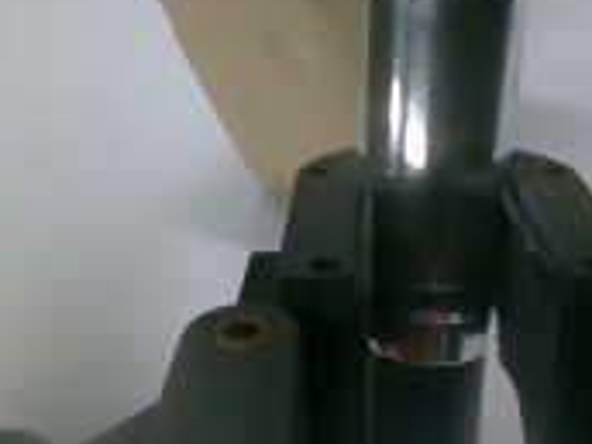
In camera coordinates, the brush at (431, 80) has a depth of 7.7 centimetres.
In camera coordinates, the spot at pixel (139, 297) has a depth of 26.9 centimetres.
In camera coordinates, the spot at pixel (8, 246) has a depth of 31.2 centimetres.
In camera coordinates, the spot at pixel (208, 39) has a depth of 21.9 centimetres.
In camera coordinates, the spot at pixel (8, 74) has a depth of 41.0 centimetres.
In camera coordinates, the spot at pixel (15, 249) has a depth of 30.9 centimetres.
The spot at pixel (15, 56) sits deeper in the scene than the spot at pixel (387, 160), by 33.9 centimetres.
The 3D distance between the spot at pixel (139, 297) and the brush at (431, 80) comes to 20.8 centimetres.
